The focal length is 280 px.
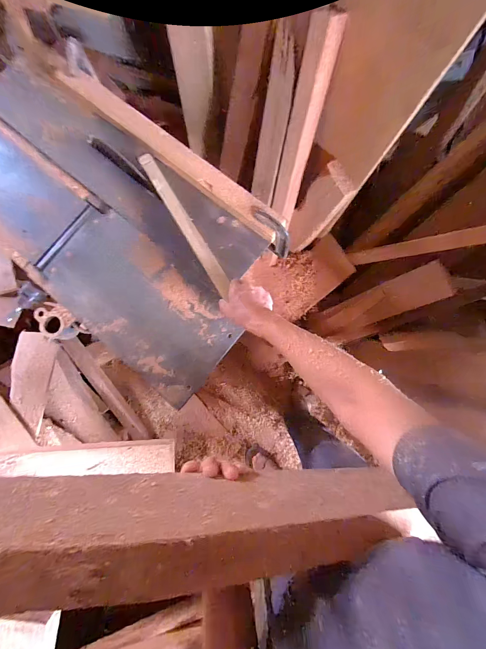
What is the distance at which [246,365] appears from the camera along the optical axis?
1.309m

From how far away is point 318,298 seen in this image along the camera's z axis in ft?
3.566

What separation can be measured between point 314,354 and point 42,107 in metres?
0.966

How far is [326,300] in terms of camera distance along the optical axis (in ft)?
3.560

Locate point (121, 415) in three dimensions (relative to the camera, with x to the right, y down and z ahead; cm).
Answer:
(-51.8, 38.9, 117.7)

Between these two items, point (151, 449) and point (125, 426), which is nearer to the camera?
point (151, 449)

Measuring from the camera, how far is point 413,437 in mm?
250

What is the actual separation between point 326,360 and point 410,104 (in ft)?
2.050

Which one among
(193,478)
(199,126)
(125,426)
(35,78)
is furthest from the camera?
(125,426)

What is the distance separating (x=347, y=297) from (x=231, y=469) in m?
0.834

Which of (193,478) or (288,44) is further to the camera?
(288,44)

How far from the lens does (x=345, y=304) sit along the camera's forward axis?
105.6 cm

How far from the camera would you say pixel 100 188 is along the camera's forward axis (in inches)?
28.89

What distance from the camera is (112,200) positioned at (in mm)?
718

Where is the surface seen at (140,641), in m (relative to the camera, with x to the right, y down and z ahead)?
(-0.302, 0.931, 0.813)

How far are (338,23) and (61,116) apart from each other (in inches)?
28.25

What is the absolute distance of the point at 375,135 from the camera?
0.680 metres

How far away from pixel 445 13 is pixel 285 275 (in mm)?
726

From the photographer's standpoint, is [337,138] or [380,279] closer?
[337,138]

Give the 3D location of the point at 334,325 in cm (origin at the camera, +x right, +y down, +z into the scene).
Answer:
(36.4, 0.2, 109.5)

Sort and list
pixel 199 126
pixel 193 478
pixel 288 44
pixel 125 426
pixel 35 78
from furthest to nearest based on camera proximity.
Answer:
pixel 125 426, pixel 199 126, pixel 35 78, pixel 288 44, pixel 193 478

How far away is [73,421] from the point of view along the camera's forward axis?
3.362 ft

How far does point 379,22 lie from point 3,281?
1432mm
